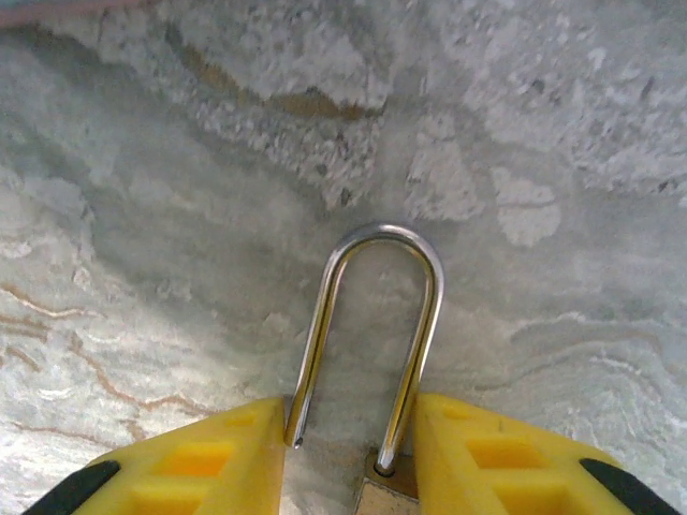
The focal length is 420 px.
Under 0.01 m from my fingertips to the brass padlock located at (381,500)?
no
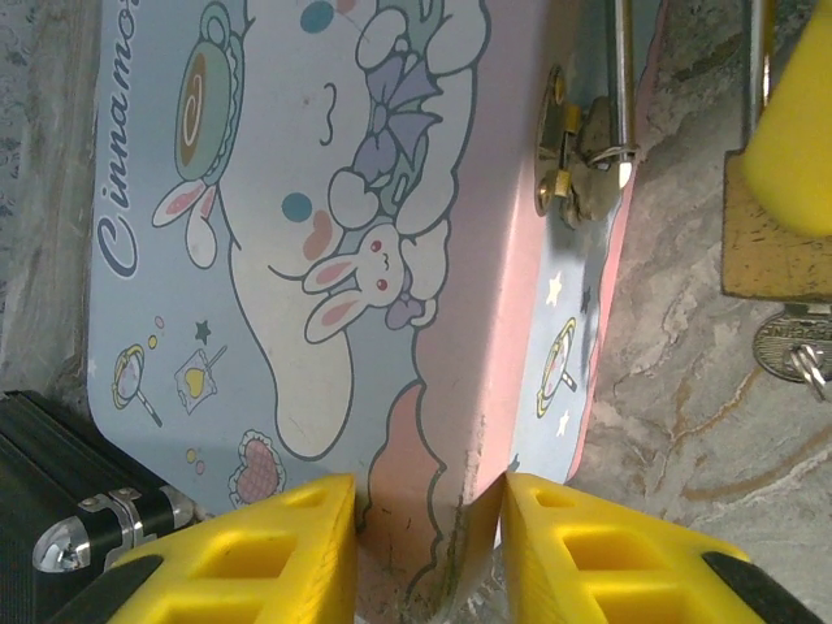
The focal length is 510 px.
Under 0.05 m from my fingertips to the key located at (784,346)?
no
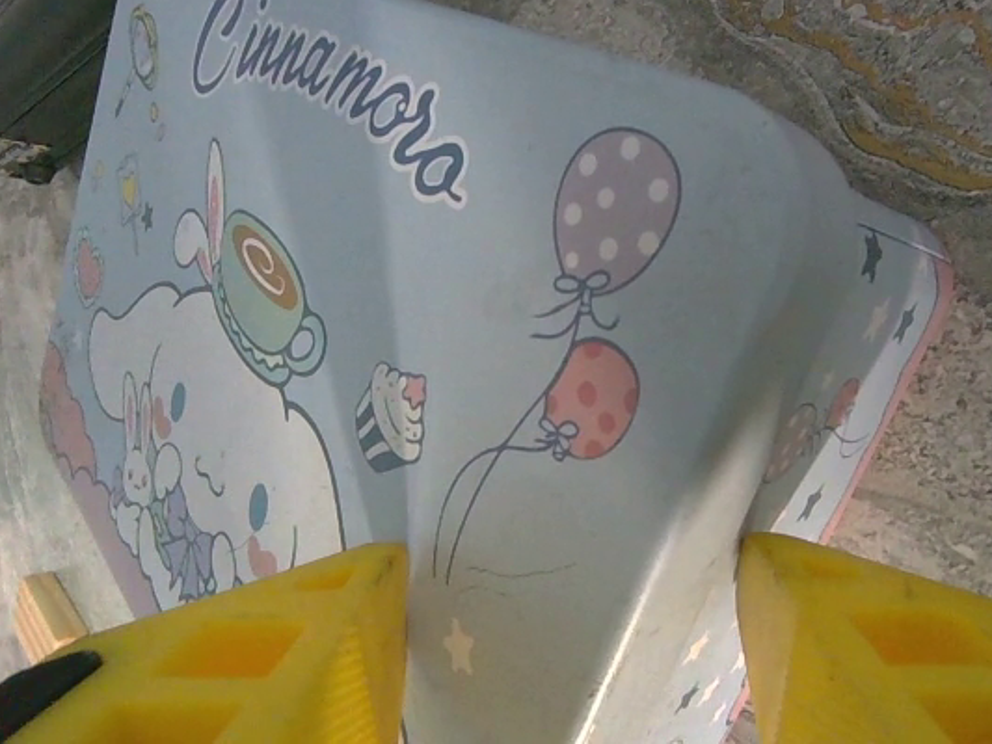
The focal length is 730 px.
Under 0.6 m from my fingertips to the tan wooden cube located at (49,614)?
yes
